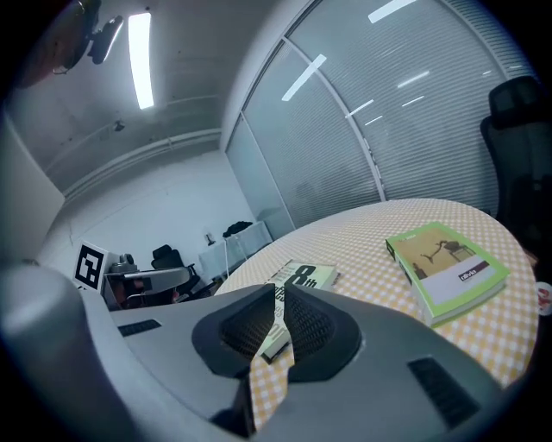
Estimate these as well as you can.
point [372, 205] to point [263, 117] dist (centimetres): 145.3
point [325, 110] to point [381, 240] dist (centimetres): 100.6
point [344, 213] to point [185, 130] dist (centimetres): 316.5
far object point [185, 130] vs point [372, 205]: point [185, 130]
